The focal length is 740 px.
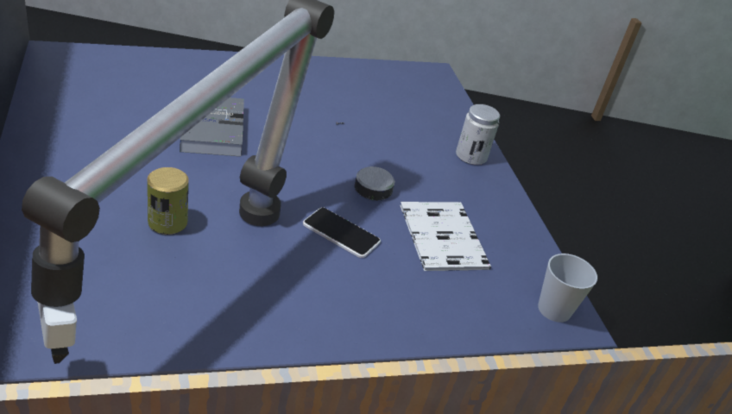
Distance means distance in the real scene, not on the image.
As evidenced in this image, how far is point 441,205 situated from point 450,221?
0.172 feet

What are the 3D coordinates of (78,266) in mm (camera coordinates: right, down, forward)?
(-376, 78, 971)

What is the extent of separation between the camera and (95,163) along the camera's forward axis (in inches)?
38.17

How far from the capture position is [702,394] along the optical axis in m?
1.034

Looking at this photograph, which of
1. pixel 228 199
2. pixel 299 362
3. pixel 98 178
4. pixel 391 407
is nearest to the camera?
pixel 391 407

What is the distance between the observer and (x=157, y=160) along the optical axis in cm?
158.0

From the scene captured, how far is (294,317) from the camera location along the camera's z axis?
51.02 inches

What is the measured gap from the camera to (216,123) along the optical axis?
5.476ft

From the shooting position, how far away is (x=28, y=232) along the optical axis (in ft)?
4.427

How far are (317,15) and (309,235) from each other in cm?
43.1

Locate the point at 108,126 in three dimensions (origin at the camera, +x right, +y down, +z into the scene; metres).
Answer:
(-0.572, -0.179, 1.648)

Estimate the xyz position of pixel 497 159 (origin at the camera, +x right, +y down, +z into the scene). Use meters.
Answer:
(0.322, -0.117, 1.814)

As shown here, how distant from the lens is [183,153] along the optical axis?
5.306 feet

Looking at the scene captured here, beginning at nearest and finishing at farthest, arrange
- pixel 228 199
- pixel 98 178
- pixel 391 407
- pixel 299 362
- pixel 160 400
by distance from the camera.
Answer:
pixel 160 400 < pixel 391 407 < pixel 98 178 < pixel 299 362 < pixel 228 199

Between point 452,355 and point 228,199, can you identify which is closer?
point 452,355

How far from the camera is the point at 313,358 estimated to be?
4.044 ft

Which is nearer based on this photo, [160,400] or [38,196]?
[160,400]

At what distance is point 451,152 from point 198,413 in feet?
3.653

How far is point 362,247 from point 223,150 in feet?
1.327

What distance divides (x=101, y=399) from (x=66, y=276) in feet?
0.788

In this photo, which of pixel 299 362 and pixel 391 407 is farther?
pixel 299 362

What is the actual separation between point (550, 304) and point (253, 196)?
60.1 centimetres

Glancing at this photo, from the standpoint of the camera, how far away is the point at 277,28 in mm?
1248
